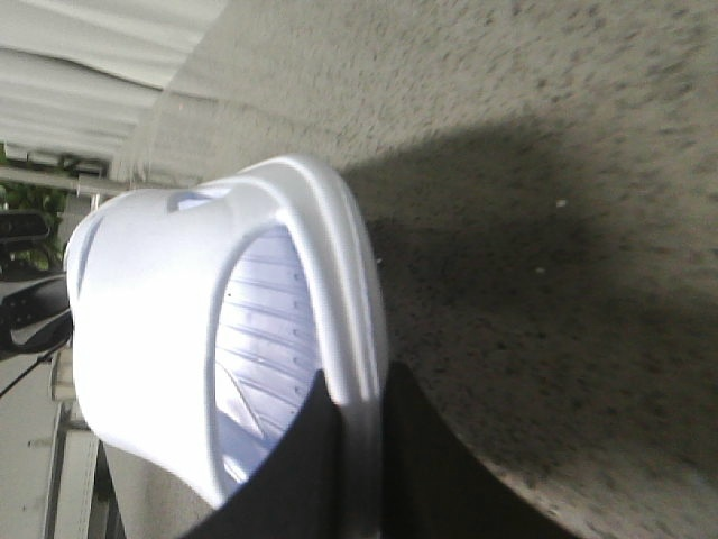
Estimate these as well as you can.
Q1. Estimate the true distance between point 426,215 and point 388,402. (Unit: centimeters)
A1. 13.0

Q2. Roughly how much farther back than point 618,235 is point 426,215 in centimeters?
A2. 7.4

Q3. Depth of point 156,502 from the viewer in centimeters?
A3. 58.2

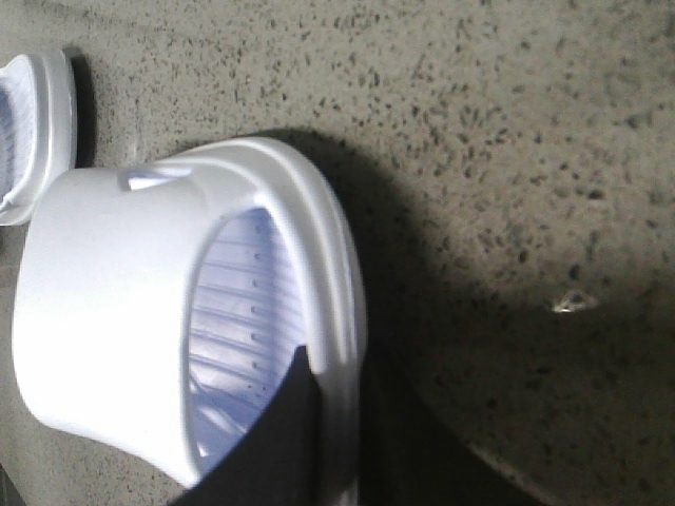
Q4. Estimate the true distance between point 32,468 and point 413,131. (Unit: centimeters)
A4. 49.3

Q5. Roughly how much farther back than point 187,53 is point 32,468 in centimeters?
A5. 25.4

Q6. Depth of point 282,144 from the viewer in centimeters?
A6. 14.5

